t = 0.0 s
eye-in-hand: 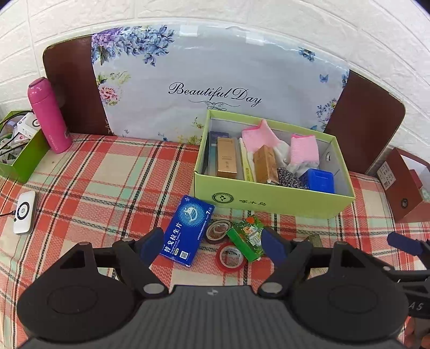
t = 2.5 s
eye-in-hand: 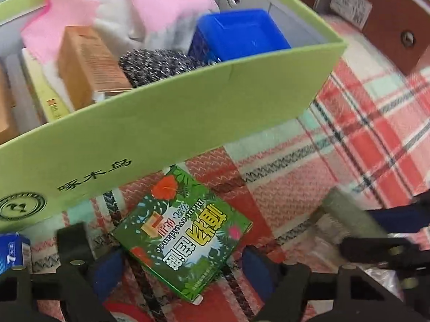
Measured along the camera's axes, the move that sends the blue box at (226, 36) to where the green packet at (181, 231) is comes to 0.027 m to the left, 0.116 m down and 0.008 m forward.
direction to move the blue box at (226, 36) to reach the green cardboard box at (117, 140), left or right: left
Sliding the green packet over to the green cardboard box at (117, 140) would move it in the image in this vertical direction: up.
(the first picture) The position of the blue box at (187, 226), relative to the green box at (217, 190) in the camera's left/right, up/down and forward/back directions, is 0.046 m to the left, 0.055 m down and 0.002 m back.
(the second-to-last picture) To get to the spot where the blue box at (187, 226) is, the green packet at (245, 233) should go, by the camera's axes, 0.089 m to the left, 0.009 m up and 0.014 m forward.
